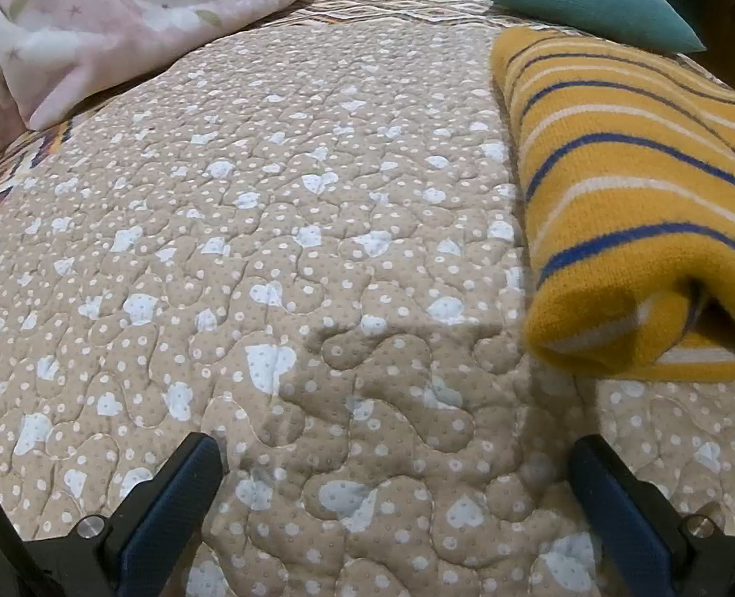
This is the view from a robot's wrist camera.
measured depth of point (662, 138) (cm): 10
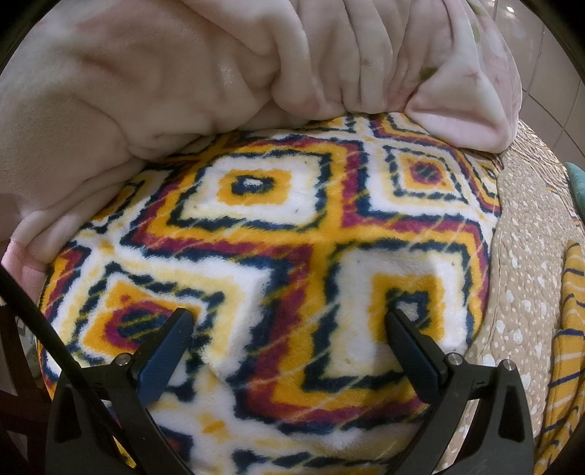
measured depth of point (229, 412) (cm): 7
